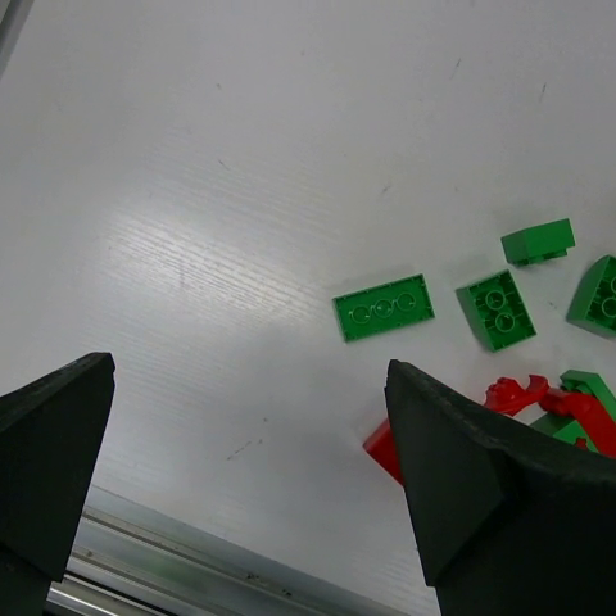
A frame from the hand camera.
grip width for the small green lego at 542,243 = 0.024 metres
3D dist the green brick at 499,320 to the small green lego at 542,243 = 0.056 metres
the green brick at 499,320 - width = 0.035 metres
